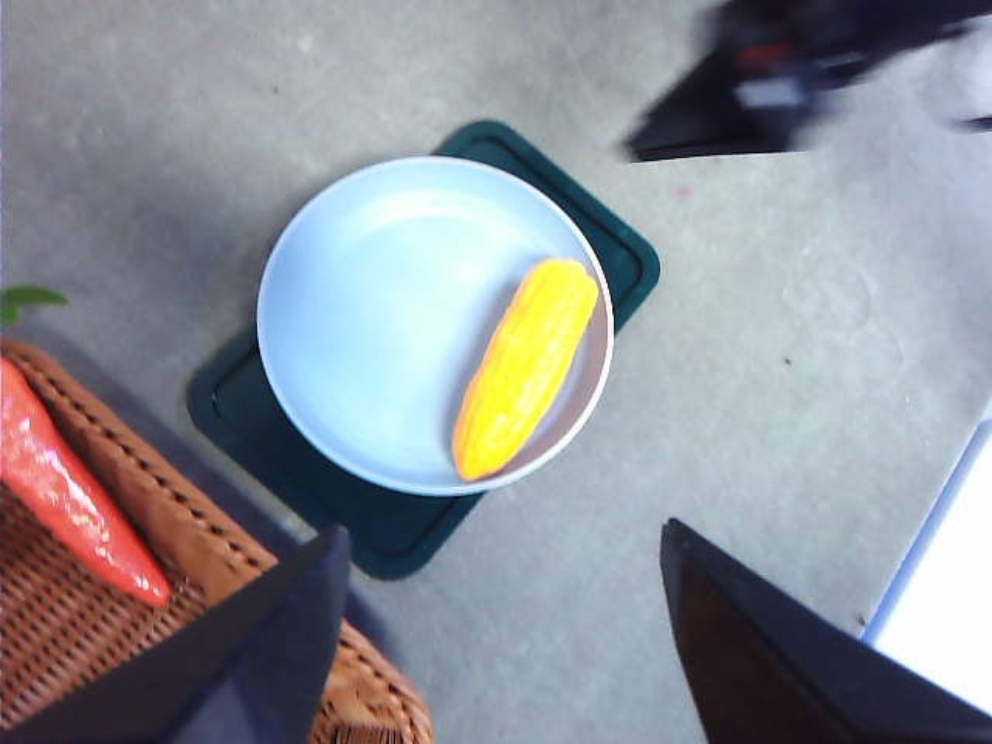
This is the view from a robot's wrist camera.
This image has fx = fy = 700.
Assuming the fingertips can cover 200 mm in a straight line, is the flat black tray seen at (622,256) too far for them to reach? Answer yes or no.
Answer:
yes
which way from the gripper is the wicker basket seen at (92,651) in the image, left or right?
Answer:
left
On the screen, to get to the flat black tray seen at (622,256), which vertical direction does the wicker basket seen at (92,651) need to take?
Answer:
up
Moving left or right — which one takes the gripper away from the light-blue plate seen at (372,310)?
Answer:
right
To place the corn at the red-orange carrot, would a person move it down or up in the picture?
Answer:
down
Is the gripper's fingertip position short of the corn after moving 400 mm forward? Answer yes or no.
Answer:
no
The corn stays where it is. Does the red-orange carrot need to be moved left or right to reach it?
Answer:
right
